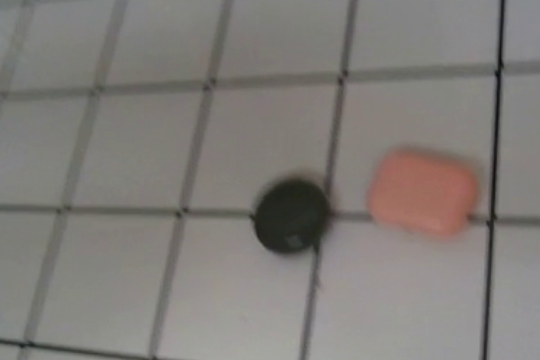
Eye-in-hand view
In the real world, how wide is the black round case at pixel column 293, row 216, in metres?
Approx. 0.047 metres.
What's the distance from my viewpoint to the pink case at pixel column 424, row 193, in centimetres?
Approx. 31.7 centimetres.
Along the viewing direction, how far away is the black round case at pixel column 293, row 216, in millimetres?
Approx. 337 millimetres.
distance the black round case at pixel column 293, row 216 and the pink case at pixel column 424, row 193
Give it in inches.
Approx. 3.0 inches.
